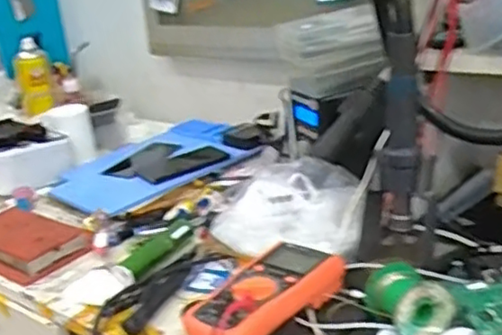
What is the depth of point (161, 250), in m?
0.849
